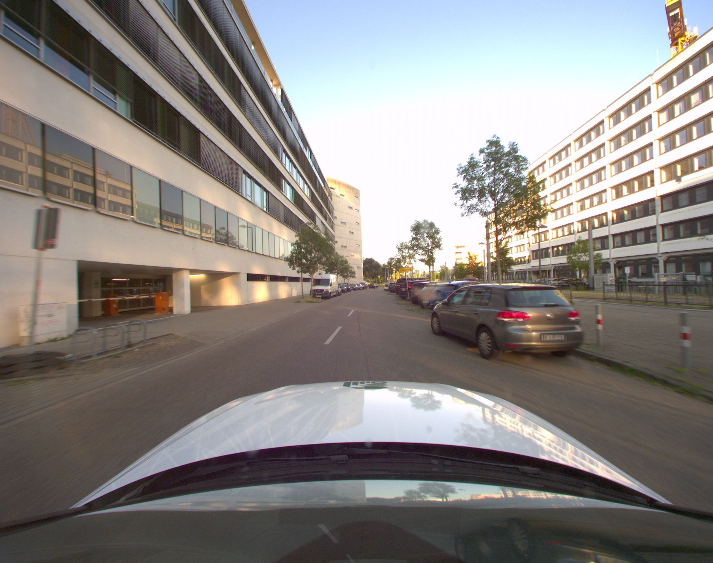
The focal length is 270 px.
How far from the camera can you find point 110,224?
9687mm

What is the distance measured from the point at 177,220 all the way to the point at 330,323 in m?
9.32

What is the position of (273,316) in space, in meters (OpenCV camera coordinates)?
(-4.25, 1.73, 12.80)

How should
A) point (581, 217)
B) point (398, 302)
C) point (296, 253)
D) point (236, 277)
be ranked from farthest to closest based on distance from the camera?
point (581, 217) → point (296, 253) → point (398, 302) → point (236, 277)

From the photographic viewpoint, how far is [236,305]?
1869 centimetres

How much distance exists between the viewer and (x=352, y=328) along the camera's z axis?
29.6 feet

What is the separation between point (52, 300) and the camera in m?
7.89

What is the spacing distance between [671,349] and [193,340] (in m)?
10.6

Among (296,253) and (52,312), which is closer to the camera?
(52,312)

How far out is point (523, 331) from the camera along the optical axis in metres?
4.66

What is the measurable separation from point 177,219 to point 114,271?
4526 mm

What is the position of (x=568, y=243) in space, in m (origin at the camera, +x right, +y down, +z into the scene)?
(34.38, -6.01, 44.34)

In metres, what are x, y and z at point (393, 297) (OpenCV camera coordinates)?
(3.35, 1.84, 27.60)

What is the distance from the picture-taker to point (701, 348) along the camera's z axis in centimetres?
480

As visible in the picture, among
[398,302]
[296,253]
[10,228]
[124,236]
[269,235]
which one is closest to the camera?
[10,228]

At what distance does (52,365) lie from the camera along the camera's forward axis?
15.8 feet

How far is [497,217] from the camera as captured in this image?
11917mm

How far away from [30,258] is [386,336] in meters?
10.1

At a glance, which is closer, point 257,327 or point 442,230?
point 257,327

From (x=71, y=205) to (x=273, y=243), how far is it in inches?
668

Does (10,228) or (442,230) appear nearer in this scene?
(10,228)

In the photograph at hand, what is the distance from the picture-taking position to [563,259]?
147ft

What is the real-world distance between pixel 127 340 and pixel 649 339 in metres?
12.3
